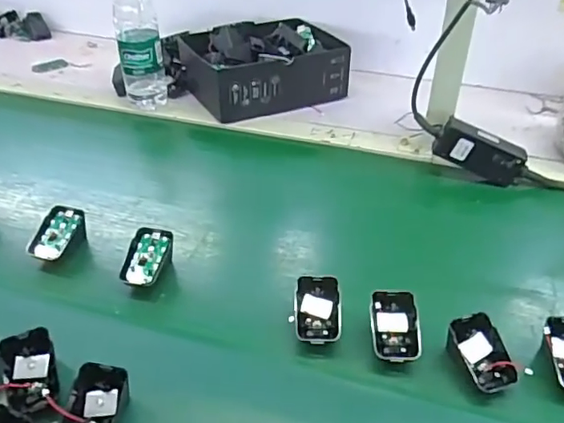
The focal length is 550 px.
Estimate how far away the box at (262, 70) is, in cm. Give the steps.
Opposite edges: (184, 81), (350, 49)
Real span ≈ 29.0 cm
Span in the image = √((350 − 184)² + (81 − 49)²) = 169 px
Depth = focal length × real span ÷ span in the image = 550 × 29.0 ÷ 169 = 94.4 cm
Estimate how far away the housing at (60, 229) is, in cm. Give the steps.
Opposite edges: (31, 239), (86, 239)
Real span ≈ 6.3 cm
Span in the image = 86 − 31 = 55 px
Depth = focal length × real span ÷ span in the image = 550 × 6.3 ÷ 55 = 63.0 cm
